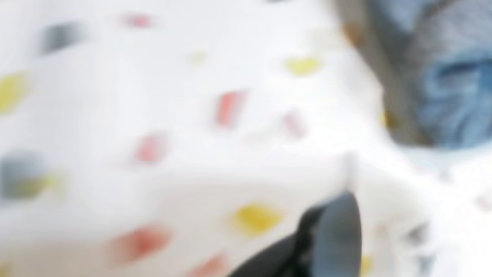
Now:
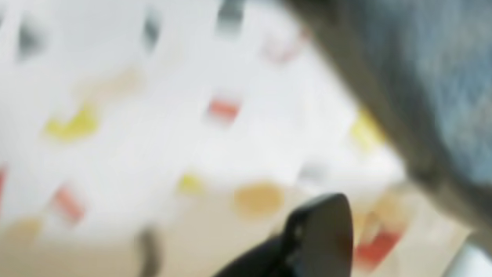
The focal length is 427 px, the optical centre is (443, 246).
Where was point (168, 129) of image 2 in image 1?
[364, 77]
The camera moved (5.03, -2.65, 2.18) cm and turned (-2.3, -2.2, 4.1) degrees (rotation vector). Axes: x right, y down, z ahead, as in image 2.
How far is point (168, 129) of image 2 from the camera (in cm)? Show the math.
Match in image 1: (364, 77)
Lens distortion: small
With the camera's turn undone = (364, 77) rotated by (2.3, 2.2, -4.1) degrees = (367, 64)
Parallax in x = 367 - 168 = 199 px
Pixels from centre = 367 - 443 = -76 px
Depth = (focal length * move right - pixels from centre * move ahead) / parallax = (427 * 5.03 - (-76) * 2.18) / 199 = (2147.81 - (-165.68)) / 199 = 2313.49 / 199 = 11.6 cm
